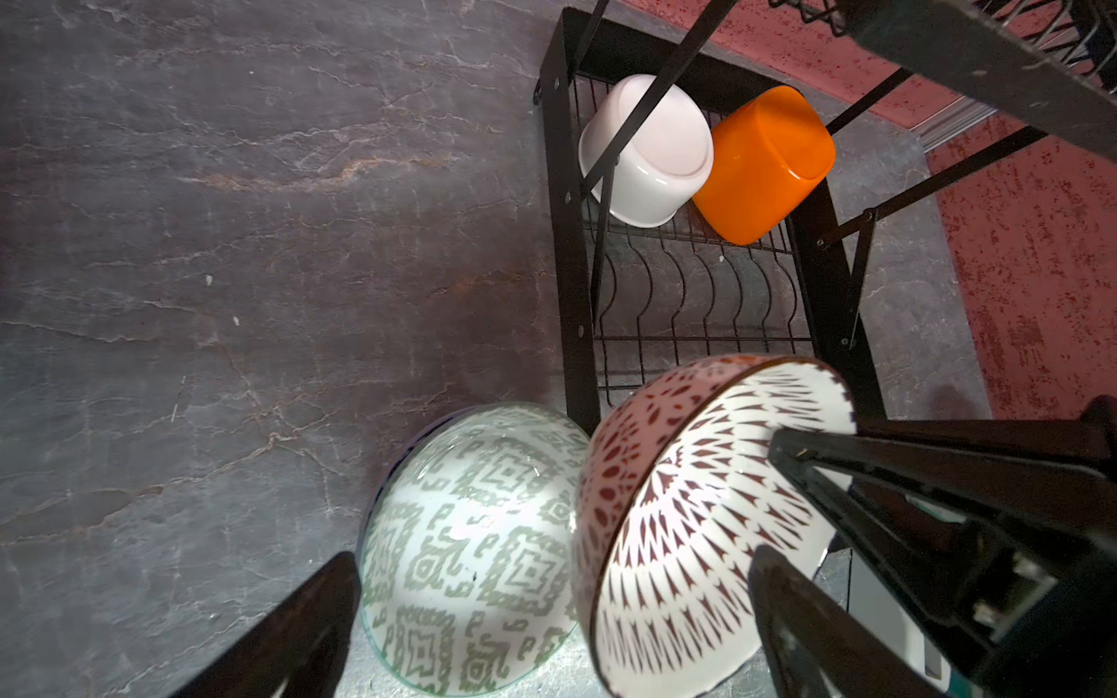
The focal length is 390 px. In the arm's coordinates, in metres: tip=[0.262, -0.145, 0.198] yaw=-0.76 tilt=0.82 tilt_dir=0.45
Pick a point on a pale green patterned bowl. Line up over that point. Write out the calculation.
Pale green patterned bowl: pixel (479, 478)
Spot straight below the gripper: (481, 529)
Gap right in the image ≈ -0.004 m
Gap up in the image ≈ 0.020 m
Image right, in the arm's axes = (cos(yaw), sin(yaw)) = (cos(-0.76), sin(-0.76)) = (0.725, -0.689)
Image up, in the arm's axes = (-sin(yaw), cos(yaw)) = (0.689, 0.725)
Move = gap right · image right + gap up · image up = -0.004 · (0.725, -0.689) + 0.020 · (0.689, 0.725) = (0.011, 0.017) m
Goal = tip + move = (0.262, -0.145) + (0.011, 0.017) = (0.273, -0.128) m
Distance to move = √(0.011² + 0.017²) = 0.02025 m
Lined up before the move (within 0.02 m)? 0.02025 ≥ 0.02, so no
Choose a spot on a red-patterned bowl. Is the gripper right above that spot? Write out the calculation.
Red-patterned bowl: pixel (684, 498)
Spot straight below the gripper: (481, 529)
Gap right in the image ≈ 0.082 m
Gap up in the image ≈ 0.011 m
Image right, in the arm's axes = (cos(yaw), sin(yaw)) = (cos(-0.76), sin(-0.76)) = (0.725, -0.689)
Image up, in the arm's axes = (-sin(yaw), cos(yaw)) = (0.689, 0.725)
Move = gap right · image right + gap up · image up = 0.082 · (0.725, -0.689) + 0.011 · (0.689, 0.725) = (0.067, -0.049) m
Goal = tip + move = (0.262, -0.145) + (0.067, -0.049) = (0.329, -0.194) m
Distance to move = √(0.067² + (-0.049)²) = 0.083 m
Lined up (within 0.02 m)? 0.083 ≥ 0.02, so no
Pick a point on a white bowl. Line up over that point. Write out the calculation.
White bowl: pixel (665, 163)
Spot straight below the gripper: (481, 529)
Gap right in the image ≈ 0.135 m
Gap up in the image ≈ 0.234 m
Image right, in the arm's axes = (cos(yaw), sin(yaw)) = (cos(-0.76), sin(-0.76)) = (0.725, -0.689)
Image up, in the arm's axes = (-sin(yaw), cos(yaw)) = (0.689, 0.725)
Move = gap right · image right + gap up · image up = 0.135 · (0.725, -0.689) + 0.234 · (0.689, 0.725) = (0.259, 0.077) m
Goal = tip + move = (0.262, -0.145) + (0.259, 0.077) = (0.521, -0.068) m
Distance to move = √(0.259² + 0.077²) = 0.270 m
Lined up before the move (within 0.02 m)? 0.270 ≥ 0.02, so no
